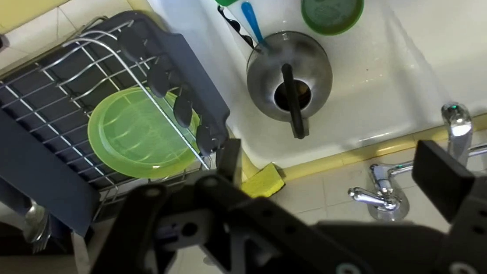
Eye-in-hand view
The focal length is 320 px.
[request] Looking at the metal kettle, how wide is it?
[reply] about 190 millimeters
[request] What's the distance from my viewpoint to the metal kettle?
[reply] about 594 millimeters
